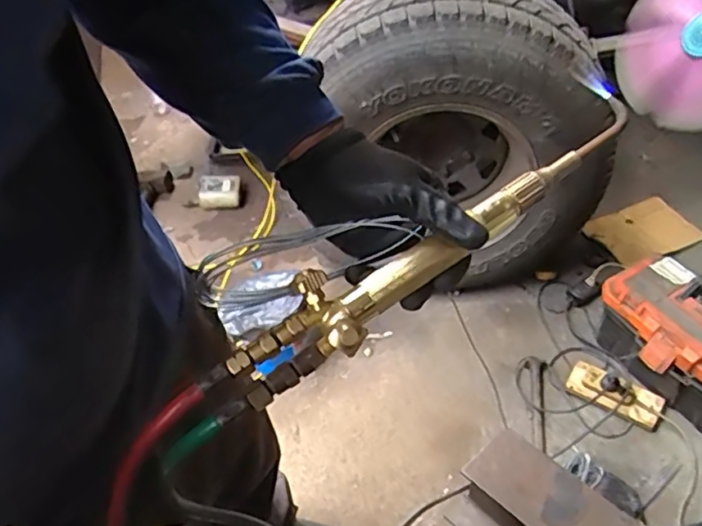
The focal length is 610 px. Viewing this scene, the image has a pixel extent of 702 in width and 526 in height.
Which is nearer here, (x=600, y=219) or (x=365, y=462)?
(x=365, y=462)

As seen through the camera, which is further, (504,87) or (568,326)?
(568,326)

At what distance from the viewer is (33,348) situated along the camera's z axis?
292 millimetres

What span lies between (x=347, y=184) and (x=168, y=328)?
20.9cm

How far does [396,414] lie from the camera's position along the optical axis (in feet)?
4.594

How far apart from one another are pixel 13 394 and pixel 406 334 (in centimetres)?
130.7

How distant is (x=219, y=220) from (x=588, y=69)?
1.212 meters

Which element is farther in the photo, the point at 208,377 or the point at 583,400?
the point at 583,400

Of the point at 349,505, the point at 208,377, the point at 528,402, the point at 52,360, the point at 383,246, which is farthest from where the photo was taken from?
the point at 528,402

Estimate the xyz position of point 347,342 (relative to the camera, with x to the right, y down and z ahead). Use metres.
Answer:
(-0.002, 0.053, 0.400)

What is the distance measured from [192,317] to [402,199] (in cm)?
25.9

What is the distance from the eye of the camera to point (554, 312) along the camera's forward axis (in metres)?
1.565

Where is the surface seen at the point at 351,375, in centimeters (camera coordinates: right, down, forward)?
(0.4, 27.7, 147.6)

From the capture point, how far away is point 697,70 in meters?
1.099

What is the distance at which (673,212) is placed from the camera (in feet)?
6.130

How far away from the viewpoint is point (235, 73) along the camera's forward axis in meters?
0.439

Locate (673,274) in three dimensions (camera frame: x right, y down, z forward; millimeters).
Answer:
(747, 29, 1400)

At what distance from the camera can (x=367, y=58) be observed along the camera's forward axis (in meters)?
1.179

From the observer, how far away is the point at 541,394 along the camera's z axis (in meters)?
1.402

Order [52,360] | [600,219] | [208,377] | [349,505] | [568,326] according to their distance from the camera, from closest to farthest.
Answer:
[52,360], [208,377], [349,505], [568,326], [600,219]

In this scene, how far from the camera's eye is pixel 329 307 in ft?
1.416

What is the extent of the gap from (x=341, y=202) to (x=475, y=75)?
2.573 ft

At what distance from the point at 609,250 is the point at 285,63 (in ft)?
4.859
